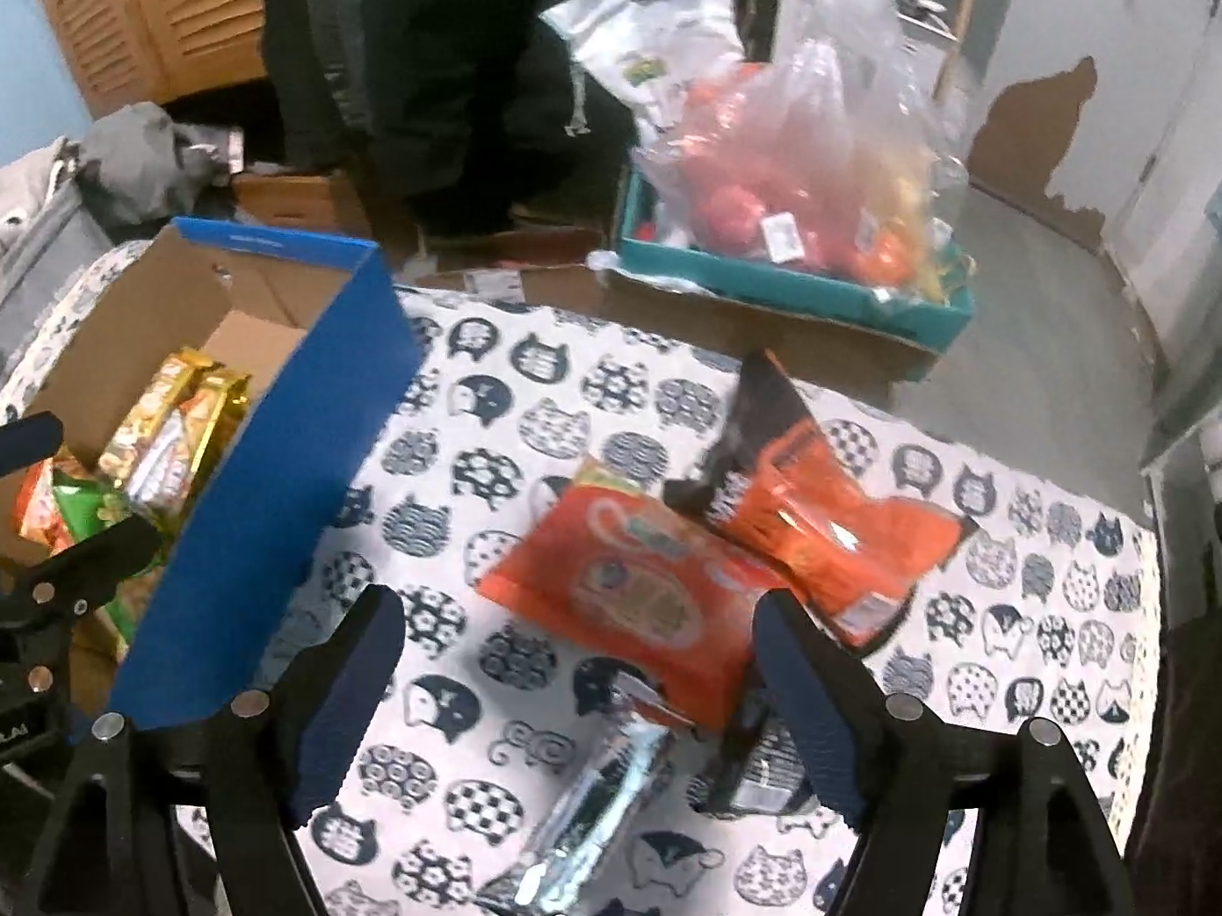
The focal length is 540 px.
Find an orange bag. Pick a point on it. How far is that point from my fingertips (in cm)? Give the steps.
Where the fingertips would meet: at (583, 604), depth ≈ 12.9 cm
Orange bag: at (613, 571), depth ≈ 26.6 cm
Forward = object depth - fingertip depth = 26.6 - 12.9 = 13.7 cm
Right of the fingertips ≈ 1.6 cm
Down from the fingertips ≈ 2.1 cm
Distance = √(forward² + right² + down²) = √(13.7² + 1.6² + 2.1²) = 14.0 cm
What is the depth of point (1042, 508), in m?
0.282
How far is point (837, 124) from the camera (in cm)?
33.4
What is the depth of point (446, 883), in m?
0.207
